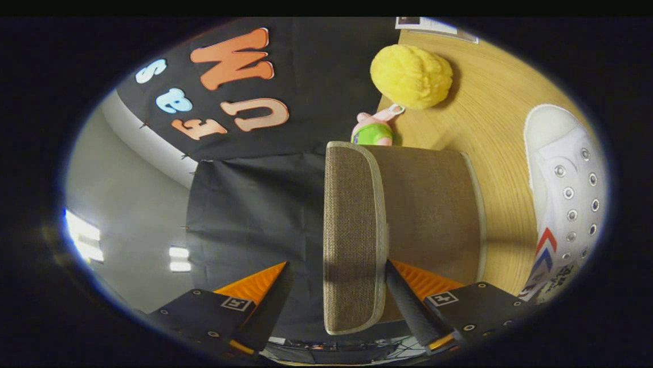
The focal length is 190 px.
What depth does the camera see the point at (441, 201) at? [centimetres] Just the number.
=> 15.6
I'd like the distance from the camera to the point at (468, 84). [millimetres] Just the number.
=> 155
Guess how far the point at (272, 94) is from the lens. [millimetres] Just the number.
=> 710
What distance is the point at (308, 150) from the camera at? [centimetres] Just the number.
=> 113.2
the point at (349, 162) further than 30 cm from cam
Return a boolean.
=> false
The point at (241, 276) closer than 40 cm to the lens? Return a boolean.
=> false
